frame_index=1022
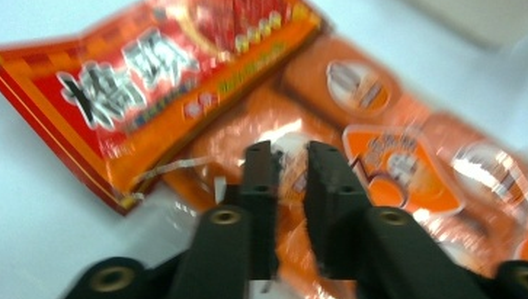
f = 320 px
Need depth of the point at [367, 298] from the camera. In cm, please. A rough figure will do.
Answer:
7
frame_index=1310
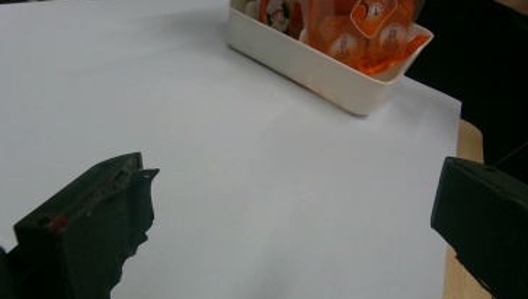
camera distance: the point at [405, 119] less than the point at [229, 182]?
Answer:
No.
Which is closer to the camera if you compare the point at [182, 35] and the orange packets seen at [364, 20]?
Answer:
orange packets seen at [364, 20]
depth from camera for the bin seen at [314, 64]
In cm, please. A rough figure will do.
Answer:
36
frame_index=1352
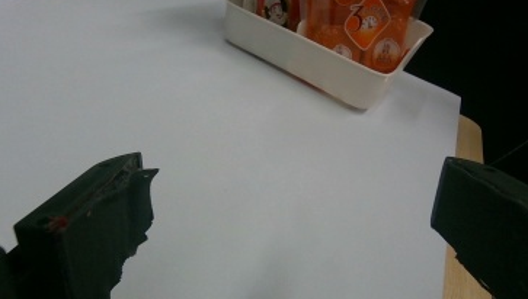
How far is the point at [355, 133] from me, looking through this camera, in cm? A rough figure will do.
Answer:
33
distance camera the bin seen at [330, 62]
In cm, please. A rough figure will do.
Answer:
34
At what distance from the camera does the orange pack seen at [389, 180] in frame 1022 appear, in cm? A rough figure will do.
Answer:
14
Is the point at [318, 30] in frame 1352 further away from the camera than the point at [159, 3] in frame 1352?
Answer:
No.
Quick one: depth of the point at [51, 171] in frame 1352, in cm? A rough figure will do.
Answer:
19
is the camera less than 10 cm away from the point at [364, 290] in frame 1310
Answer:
No.
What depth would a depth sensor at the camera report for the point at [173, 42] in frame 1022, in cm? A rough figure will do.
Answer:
17
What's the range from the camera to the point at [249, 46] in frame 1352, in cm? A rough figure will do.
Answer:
39
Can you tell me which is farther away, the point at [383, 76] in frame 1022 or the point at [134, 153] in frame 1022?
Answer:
point at [383, 76] in frame 1022
